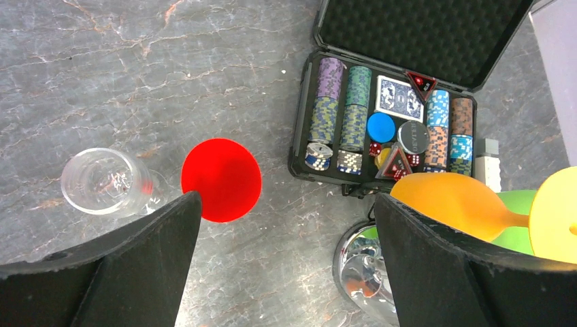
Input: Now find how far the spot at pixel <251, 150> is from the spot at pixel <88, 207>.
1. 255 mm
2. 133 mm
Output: 1
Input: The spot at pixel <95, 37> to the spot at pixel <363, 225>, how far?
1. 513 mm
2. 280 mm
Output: 1
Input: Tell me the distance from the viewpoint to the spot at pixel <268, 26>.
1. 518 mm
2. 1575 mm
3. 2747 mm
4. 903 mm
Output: 1
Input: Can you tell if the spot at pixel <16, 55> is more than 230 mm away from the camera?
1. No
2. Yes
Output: 2
